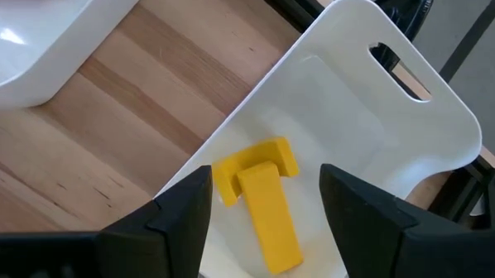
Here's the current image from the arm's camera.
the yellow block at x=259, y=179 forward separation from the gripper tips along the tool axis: 8.3 cm
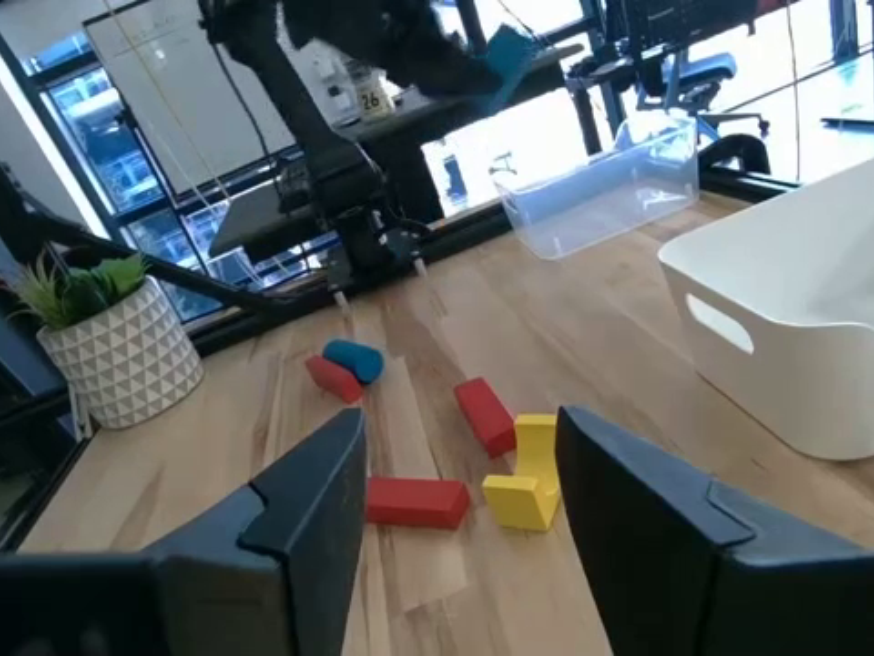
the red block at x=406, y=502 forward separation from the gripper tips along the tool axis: 19.3 cm
